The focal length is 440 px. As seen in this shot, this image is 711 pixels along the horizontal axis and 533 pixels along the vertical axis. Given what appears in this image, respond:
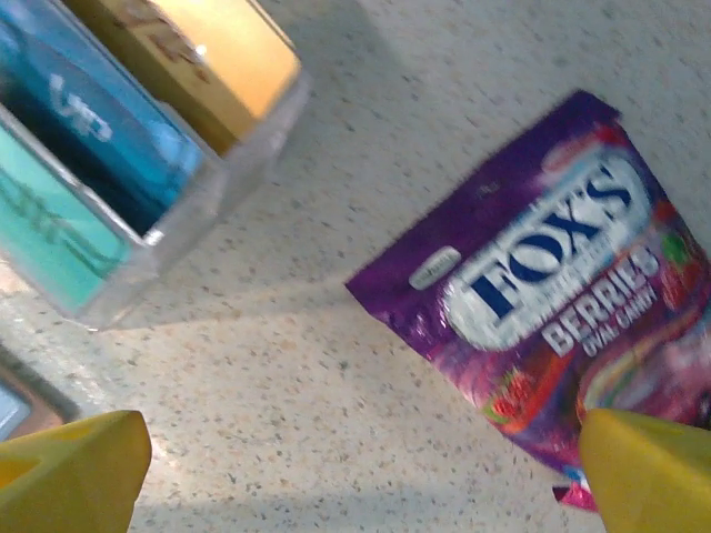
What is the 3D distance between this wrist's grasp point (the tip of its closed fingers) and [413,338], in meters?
0.084

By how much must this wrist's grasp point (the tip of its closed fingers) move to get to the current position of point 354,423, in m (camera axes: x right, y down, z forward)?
(-0.002, 0.033, 0.099)

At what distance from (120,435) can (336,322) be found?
4.36 inches

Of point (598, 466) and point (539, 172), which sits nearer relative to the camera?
point (598, 466)

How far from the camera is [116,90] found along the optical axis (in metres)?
0.119

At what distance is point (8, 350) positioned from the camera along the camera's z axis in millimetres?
169

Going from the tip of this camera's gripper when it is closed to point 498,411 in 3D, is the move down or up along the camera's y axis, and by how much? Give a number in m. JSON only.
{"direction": "down", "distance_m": 0.022}

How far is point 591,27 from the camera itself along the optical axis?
0.193 metres

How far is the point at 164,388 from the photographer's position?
0.179 metres

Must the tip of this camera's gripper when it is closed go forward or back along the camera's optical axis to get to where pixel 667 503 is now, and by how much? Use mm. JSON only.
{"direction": "back", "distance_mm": 25}

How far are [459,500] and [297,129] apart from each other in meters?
0.183

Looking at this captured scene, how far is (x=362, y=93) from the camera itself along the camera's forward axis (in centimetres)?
18.1

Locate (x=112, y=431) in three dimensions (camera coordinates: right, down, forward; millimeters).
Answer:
(-46, 30, 81)

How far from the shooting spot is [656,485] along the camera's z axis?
0.071 metres

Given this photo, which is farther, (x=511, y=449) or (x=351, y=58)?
(x=511, y=449)

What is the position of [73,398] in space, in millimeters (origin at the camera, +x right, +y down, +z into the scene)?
(-115, 51, 174)

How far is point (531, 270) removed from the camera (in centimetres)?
16.6

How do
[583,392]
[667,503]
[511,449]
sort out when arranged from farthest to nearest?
[511,449], [583,392], [667,503]

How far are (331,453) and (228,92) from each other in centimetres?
15.1

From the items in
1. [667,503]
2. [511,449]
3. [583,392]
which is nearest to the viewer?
[667,503]

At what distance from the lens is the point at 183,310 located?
178mm

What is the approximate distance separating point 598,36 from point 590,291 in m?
0.119

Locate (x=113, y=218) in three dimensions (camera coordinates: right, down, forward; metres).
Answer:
(-0.070, -0.015, 0.124)

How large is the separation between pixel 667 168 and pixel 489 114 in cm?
9.3

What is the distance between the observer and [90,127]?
0.129 meters

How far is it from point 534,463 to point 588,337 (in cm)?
8.0

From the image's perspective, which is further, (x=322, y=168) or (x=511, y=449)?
(x=511, y=449)
